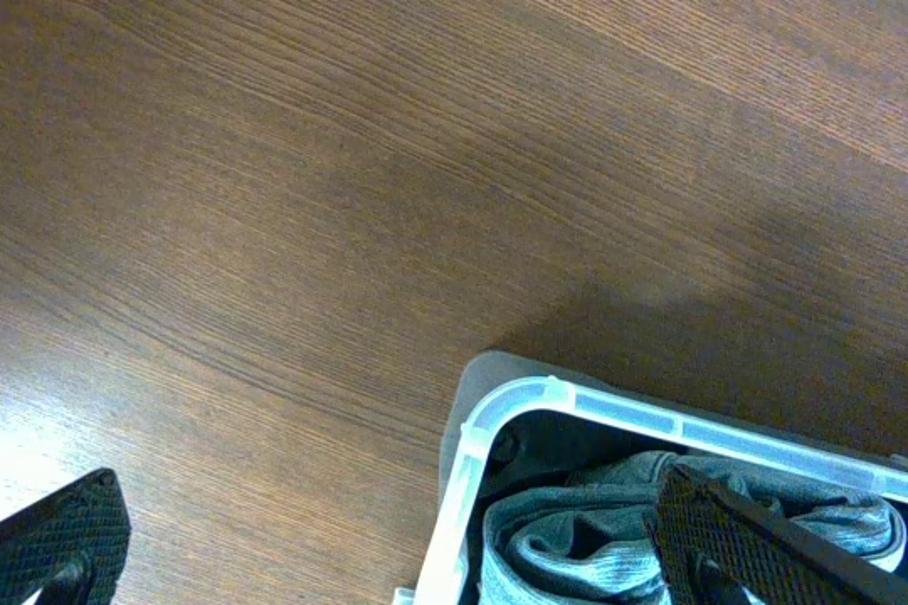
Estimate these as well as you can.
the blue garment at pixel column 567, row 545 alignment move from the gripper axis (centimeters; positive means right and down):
(6.7, 10.4)
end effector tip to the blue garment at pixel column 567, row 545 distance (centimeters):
14.6
